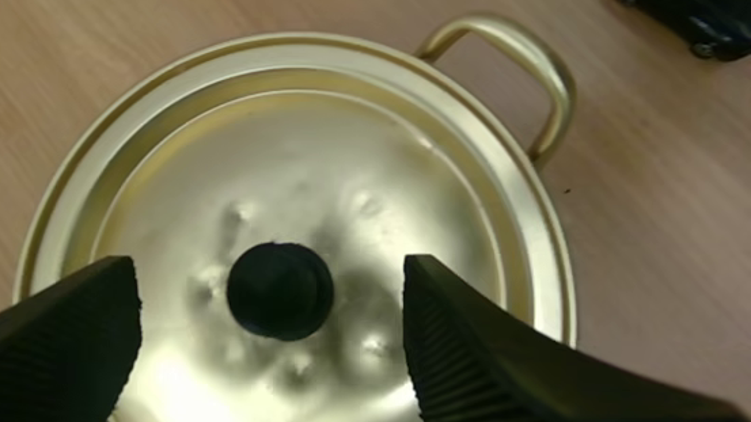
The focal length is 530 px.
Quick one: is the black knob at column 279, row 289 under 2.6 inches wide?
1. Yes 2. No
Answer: 1. Yes
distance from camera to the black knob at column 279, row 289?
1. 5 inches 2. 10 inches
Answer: 1. 5 inches
